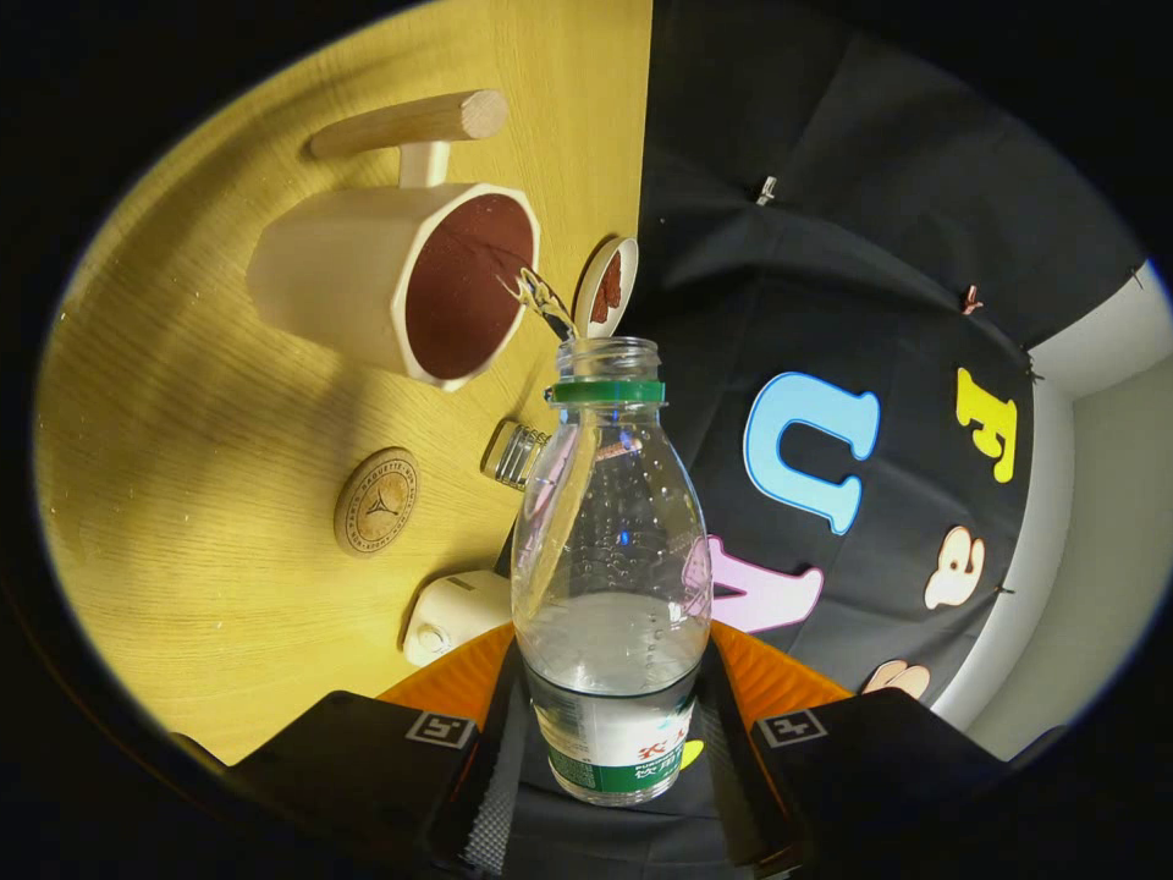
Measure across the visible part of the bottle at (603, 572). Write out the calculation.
Physical size ~ 5.3 cm
Edges: (512, 572), (709, 572)
Size in the image = 709 - 512 = 197 px
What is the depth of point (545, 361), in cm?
53.2
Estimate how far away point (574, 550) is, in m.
0.095
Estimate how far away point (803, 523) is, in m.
0.698
